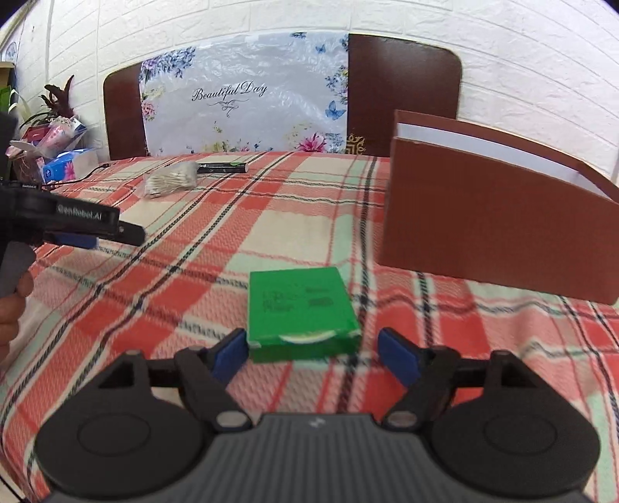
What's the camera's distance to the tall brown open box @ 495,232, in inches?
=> Around 6.8 in.
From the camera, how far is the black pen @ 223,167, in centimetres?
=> Around 37.9 cm.
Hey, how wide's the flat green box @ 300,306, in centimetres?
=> Around 5.1 cm.
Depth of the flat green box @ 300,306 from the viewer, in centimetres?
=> Around 13.8 cm.
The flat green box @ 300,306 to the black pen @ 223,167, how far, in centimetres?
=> Around 31.6 cm.
